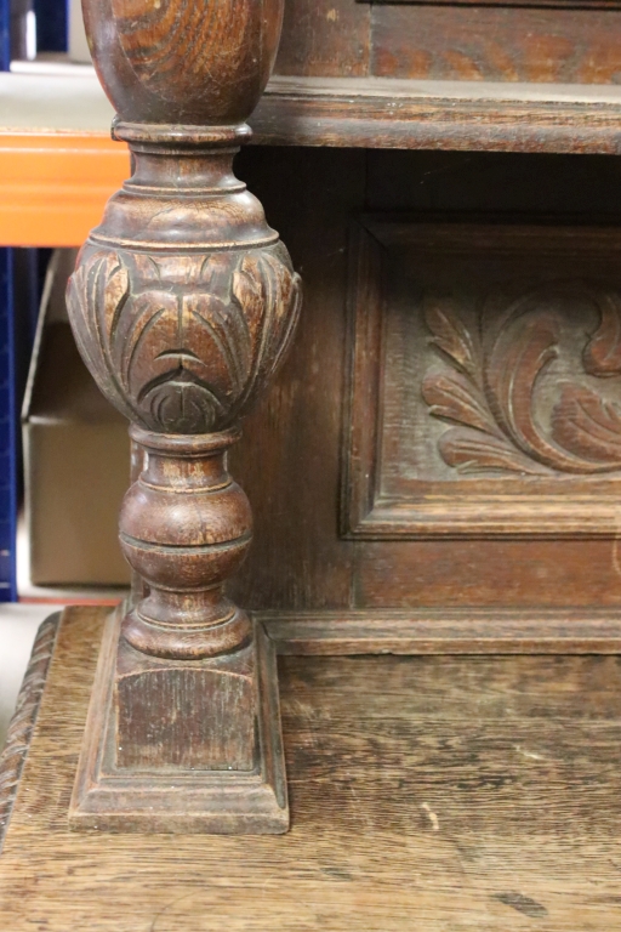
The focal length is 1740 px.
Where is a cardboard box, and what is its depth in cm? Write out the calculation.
Pixel: (70, 456)
Opposite edges: (56, 253), (83, 585)
Span in the image = √((83 - 56)² + (585 - 253)²) = 333 px
Physical span ≈ 26.8 cm
Distance = focal length · physical span / span in the image = 1740 · 26.8 / 333 = 140.0 cm
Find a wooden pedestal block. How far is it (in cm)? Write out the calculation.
Pixel: (182, 742)
Opposite edges: (83, 749), (279, 737)
Span in the image = √((279 - 83)² + (749 - 737)²) = 196 px
Physical span ≈ 10.2 cm
Distance = focal length · physical span / span in the image = 1740 · 10.2 / 196 = 90.6 cm
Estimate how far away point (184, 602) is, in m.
0.896
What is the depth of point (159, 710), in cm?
90.0
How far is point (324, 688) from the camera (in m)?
1.031
